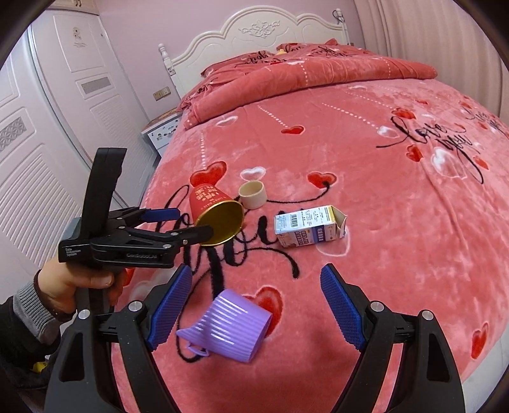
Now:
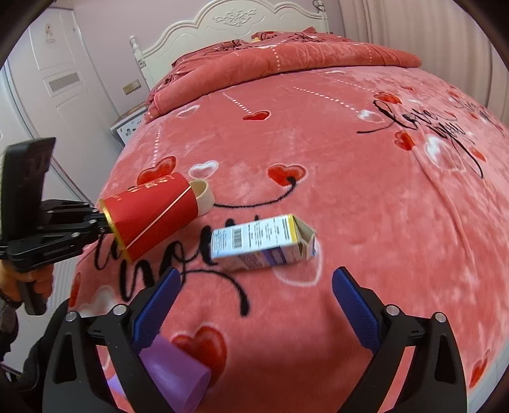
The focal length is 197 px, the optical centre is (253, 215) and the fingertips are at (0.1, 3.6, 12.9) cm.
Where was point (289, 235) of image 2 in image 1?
[329, 218]
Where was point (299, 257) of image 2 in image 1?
[334, 236]
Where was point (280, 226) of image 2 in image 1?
[323, 212]
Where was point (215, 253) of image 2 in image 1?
[278, 230]
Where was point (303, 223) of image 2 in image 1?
[338, 211]
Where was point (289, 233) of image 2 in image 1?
[330, 217]
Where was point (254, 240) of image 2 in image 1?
[306, 221]
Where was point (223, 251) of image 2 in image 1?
[284, 229]
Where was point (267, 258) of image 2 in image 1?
[313, 235]
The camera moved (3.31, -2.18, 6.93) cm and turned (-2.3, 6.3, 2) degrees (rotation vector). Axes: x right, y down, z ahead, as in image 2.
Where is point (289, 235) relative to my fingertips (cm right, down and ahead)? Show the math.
Same point in image 1: (329, 218)
Lens distortion: small
With the camera's turn undone = (329, 218) rotated by (2.3, -6.3, -2) degrees = (305, 208)
Shift in y = 208 - 235 = -27 px
Pixels from centre = 208 - 215 = -7 px
Depth = (focal length × move down - pixels from centre × move ahead) / shift = (197 × (-2.18) - (-7) × 6.93) / (-27) = (-429.46 - (-48.51)) / (-27) = -380.95 / (-27) = 14.1 cm
Right of the camera = (x - centre x) × depth / focal length = (289 - 253) × 14.1 / 197 = 2.6 cm
Down from the camera = (y - centre y) × depth / focal length = (235 - 215) × 14.1 / 197 = 1.4 cm
Offset = (right, down, depth) - fingertips = (2.6, 1.4, 14.1) - (0.1, 3.6, 12.9) = (2.5, -2.2, 1.2) cm
Is that point where the fingertips would close? no
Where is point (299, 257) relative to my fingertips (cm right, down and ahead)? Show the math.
Same point in image 1: (334, 236)
Lens distortion: small
With the camera's turn undone = (334, 236) rotated by (2.3, -6.3, -2) degrees = (310, 225)
Shift in y = 225 - 257 = -32 px
Pixels from centre = 225 - 215 = 10 px
Depth = (focal length × move down - pixels from centre × move ahead) / shift = (197 × (-2.18) - 10 × 6.93) / (-32) = (-429.46 - 69.3) / (-32) = -498.76 / (-32) = 15.6 cm
Right of the camera = (x - centre x) × depth / focal length = (299 - 253) × 15.6 / 197 = 3.6 cm
Down from the camera = (y - centre y) × depth / focal length = (257 - 215) × 15.6 / 197 = 3.3 cm
Offset = (right, down, depth) - fingertips = (3.6, 3.3, 15.6) - (0.1, 3.6, 12.9) = (3.5, -0.3, 2.7) cm
Is that point where the fingertips would close? no
